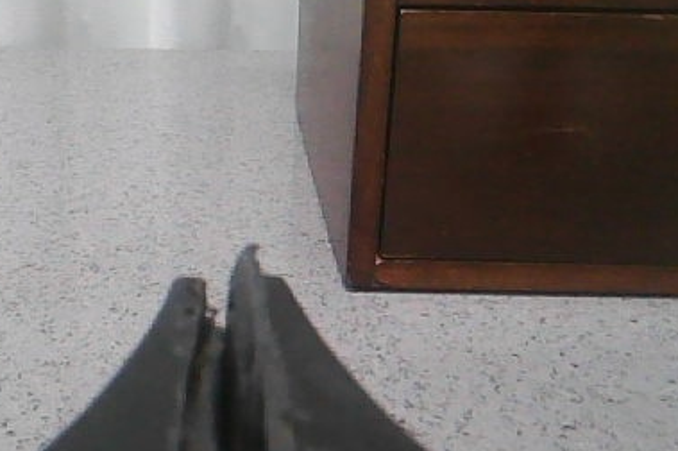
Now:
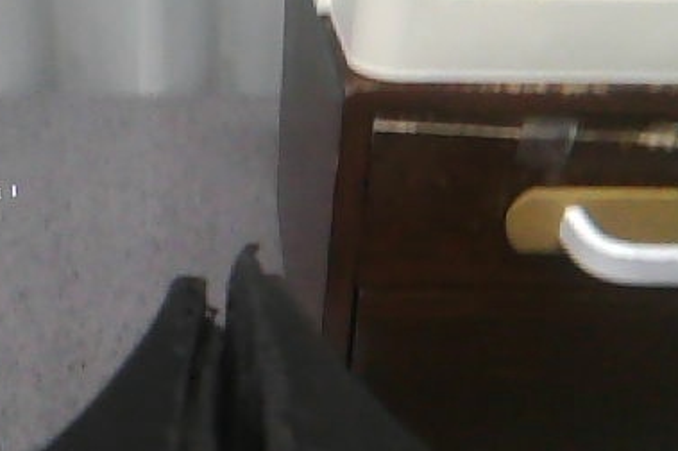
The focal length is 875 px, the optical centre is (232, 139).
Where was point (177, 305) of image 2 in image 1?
on the gripper
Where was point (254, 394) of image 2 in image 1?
on the gripper
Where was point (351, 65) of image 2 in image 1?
out of view
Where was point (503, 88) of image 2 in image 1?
out of view
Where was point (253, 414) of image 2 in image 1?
on the gripper
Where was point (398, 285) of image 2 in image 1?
out of view
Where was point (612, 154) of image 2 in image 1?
out of view
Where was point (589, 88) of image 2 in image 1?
out of view
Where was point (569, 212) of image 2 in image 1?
out of view
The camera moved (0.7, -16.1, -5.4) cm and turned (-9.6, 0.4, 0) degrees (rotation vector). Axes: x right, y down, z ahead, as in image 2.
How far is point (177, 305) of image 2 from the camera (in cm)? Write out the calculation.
Match in image 1: it moves with the camera, so can't triangulate
Depth ≈ 10.8 cm
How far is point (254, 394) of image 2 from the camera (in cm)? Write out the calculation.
Match in image 1: it moves with the camera, so can't triangulate
Depth ≈ 8.6 cm
